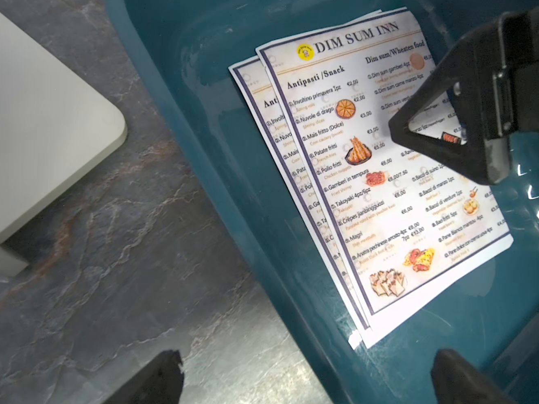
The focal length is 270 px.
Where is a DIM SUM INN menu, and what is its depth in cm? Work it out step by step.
Position in the image: (415, 226)
Edge pixels: (316, 31), (442, 290)
Size in pixels = √((442 − 316)² + (290 − 31)²) = 288 px
True size ≈ 21.1 cm
Depth = focal length × true size ÷ size in pixels = 270 × 21.1 ÷ 288 = 19.8 cm
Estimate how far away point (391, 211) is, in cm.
20.9
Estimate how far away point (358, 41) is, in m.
0.22
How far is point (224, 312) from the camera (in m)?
0.18
